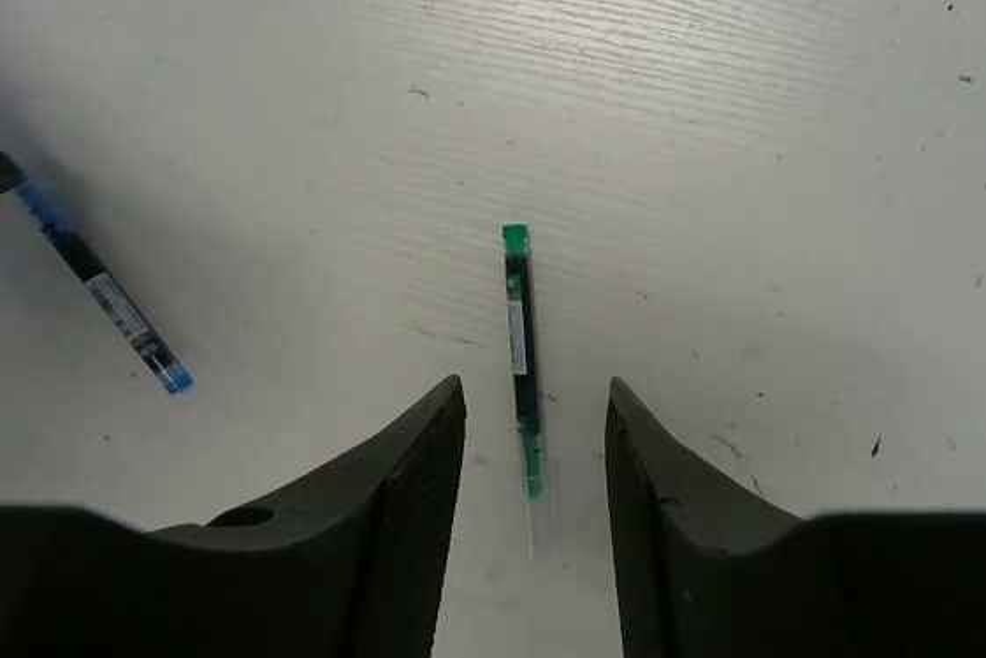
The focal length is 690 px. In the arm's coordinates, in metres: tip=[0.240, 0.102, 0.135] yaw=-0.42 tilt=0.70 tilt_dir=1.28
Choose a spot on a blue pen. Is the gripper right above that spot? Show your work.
Blue pen: at (67, 243)
Where the gripper would land: (580, 296)
Error right in the image ≈ -0.212 m
Error up in the image ≈ 0.018 m
Image right, in the arm's axes = (cos(yaw), sin(yaw)) = (cos(-0.42), sin(-0.42)) = (0.913, -0.408)
Image up, in the arm's axes = (-sin(yaw), cos(yaw)) = (0.408, 0.913)
Move = error right × image right + error up × image up = -0.212 × (0.913, -0.408) + 0.018 × (0.408, 0.913) = (-0.186, 0.103) m
Goal = tip + move = (0.240, 0.102) + (-0.186, 0.103) = (0.054, 0.205) m
Distance to move = √((-0.186)² + 0.103²) = 0.213 m
Lined up (within 0.02 m)? 0.213 ≥ 0.02, so no
